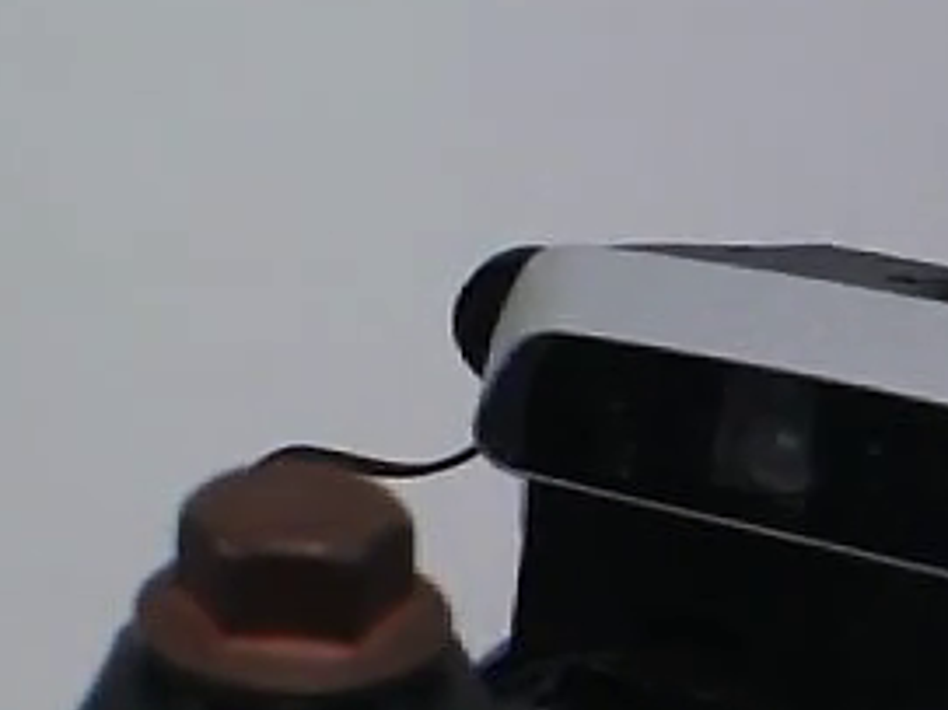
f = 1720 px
Please work out how wide the coppery bolt at column 295, row 550 is.
1.4 cm
